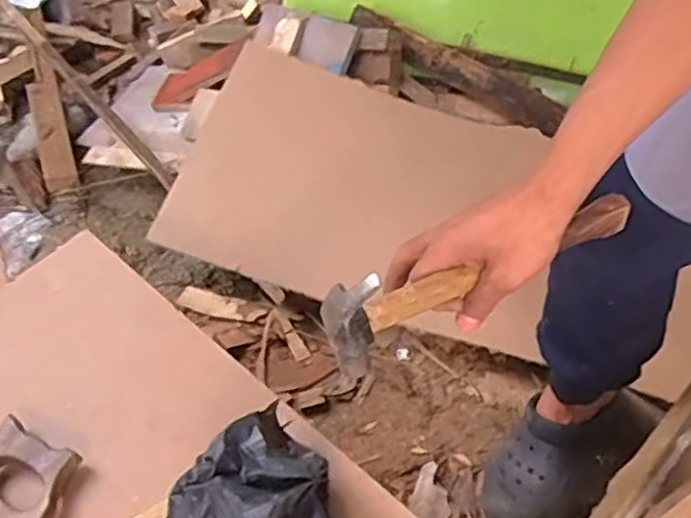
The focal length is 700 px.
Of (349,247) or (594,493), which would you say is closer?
(594,493)

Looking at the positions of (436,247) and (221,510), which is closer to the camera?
(436,247)

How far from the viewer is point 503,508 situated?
0.872m

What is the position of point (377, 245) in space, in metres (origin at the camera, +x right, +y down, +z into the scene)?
(0.059, -0.025, 1.246)

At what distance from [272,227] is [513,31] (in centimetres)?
61.6

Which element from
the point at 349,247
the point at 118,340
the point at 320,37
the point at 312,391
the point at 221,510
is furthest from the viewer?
the point at 320,37

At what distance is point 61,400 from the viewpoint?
30.97 inches

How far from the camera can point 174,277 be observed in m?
1.320

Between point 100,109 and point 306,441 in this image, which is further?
point 100,109

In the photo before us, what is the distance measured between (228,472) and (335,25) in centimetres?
100.6

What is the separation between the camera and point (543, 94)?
131.3 centimetres

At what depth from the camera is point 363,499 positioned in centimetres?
67.5

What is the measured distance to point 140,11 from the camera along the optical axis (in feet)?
6.219

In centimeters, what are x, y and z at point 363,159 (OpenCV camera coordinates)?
(3.6, -18.7, 131.7)

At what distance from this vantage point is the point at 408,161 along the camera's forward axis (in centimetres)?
130.4

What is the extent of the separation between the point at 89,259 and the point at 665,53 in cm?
74.0

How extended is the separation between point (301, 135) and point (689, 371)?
77.8 centimetres

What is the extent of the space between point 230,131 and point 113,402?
26.52 inches

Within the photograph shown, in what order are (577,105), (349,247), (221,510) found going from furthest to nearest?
(349,247) > (221,510) > (577,105)

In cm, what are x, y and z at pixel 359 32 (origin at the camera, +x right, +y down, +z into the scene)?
(2.9, -43.2, 134.7)

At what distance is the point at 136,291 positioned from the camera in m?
0.881

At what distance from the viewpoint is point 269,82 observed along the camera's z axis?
1366 mm

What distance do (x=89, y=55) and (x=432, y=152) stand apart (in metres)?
0.907
